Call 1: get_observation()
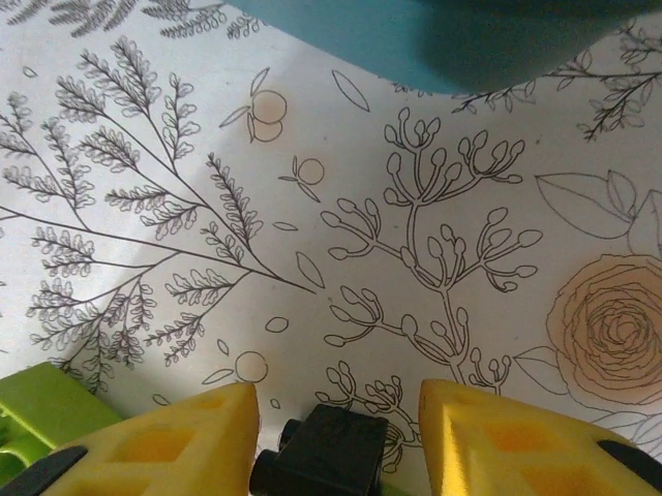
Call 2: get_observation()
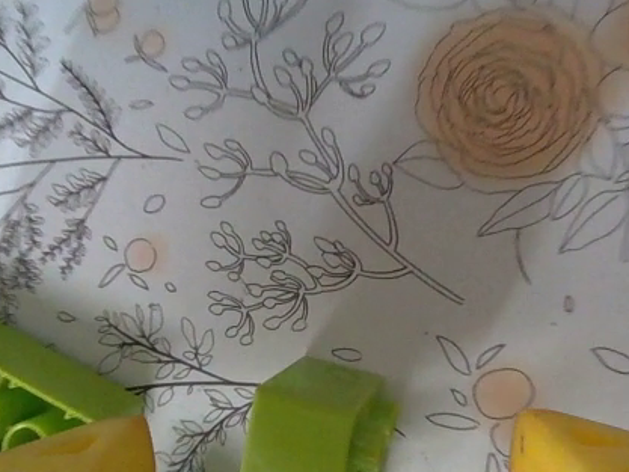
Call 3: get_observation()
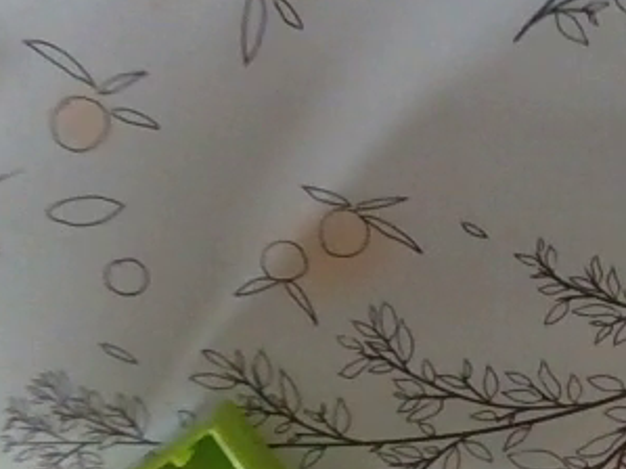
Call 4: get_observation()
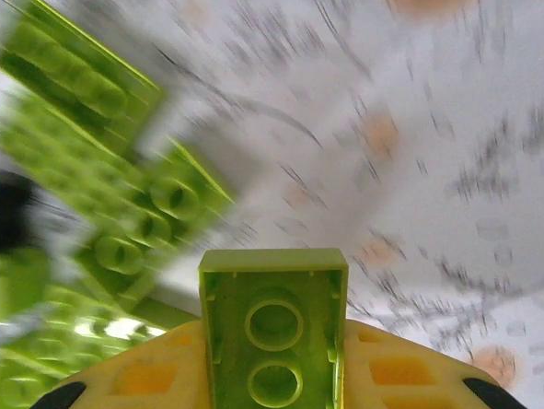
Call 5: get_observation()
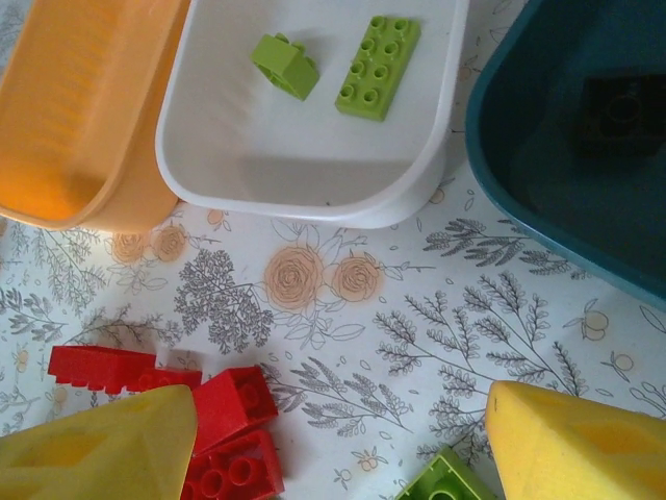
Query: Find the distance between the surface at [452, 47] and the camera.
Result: The surface at [452, 47] sits about 171 mm away.
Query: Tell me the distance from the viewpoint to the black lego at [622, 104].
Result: 179 mm, roughly.
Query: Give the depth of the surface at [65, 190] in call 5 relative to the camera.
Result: Close to 344 mm.
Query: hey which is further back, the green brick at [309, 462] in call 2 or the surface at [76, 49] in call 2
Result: Probably the surface at [76, 49] in call 2.
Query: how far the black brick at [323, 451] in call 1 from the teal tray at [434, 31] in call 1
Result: It comes to 80 mm.
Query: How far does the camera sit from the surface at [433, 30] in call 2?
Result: Somewhere near 133 mm.
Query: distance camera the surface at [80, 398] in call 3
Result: I'd say 119 mm.
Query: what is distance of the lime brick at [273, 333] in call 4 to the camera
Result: Roughly 84 mm.
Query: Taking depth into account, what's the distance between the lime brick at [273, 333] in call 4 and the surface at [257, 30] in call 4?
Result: About 120 mm.
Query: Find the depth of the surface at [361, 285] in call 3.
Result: The surface at [361, 285] in call 3 sits about 111 mm away.
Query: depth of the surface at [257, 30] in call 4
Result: It's roughly 147 mm from the lens.
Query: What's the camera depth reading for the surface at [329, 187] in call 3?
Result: It's about 110 mm away.
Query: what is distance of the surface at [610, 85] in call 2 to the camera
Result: Its depth is about 123 mm.
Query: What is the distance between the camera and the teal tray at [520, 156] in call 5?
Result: Close to 208 mm.
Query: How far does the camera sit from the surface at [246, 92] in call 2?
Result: About 145 mm.
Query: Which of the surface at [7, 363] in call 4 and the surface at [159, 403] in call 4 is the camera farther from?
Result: That's the surface at [7, 363] in call 4.
